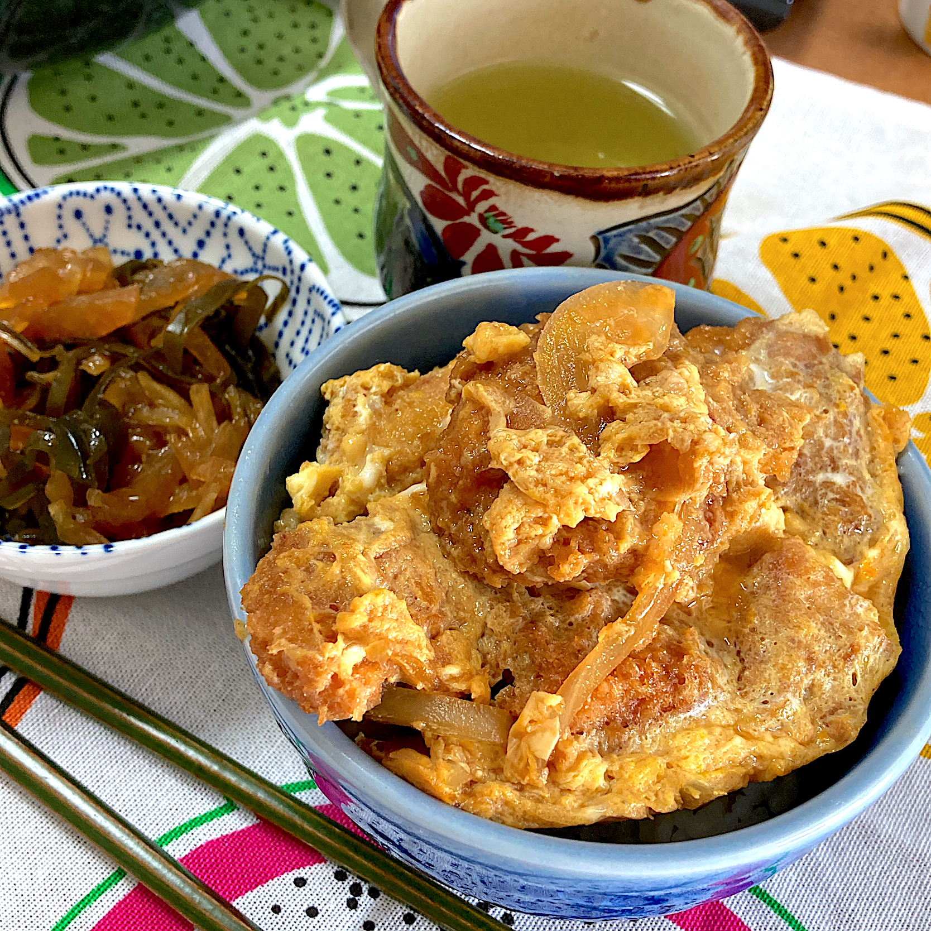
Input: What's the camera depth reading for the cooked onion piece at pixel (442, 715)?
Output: 22.6 centimeters
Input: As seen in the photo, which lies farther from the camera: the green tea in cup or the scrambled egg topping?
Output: the green tea in cup
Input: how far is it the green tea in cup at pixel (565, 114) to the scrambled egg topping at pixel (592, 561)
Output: 16.1 centimeters
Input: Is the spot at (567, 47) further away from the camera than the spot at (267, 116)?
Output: no
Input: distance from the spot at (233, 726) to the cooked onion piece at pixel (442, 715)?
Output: 8.5 centimeters
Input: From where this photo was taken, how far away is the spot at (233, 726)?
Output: 29.6 centimeters
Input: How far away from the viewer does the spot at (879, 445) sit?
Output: 25.7 centimeters
